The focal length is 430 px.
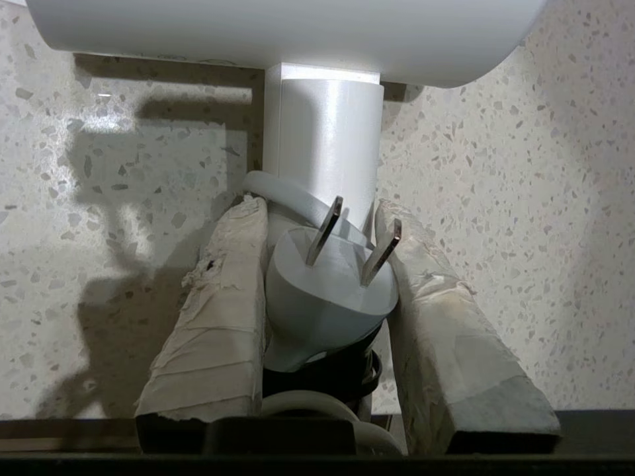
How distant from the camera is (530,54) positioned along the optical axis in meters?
0.191

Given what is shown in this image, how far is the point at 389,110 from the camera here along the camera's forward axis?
0.170 m

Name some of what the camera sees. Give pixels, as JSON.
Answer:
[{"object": "plug", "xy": [327, 298]}]

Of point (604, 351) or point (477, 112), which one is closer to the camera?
point (477, 112)

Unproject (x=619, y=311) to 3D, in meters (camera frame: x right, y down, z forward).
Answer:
(0.158, 0.039, 0.235)

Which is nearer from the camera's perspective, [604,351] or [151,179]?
[151,179]

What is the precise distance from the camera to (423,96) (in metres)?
0.174

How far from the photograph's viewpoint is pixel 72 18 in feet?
0.324

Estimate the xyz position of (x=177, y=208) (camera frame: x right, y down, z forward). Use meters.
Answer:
(-0.048, -0.010, 0.143)

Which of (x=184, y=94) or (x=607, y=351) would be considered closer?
(x=184, y=94)

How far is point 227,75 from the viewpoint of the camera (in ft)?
0.466

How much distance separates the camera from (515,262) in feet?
0.674

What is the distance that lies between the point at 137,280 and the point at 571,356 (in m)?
0.214

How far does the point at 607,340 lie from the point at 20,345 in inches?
10.61

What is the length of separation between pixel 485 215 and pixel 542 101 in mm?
57

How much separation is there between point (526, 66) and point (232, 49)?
139mm

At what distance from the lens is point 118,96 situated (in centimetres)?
12.9

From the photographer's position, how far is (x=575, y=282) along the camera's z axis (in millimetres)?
221
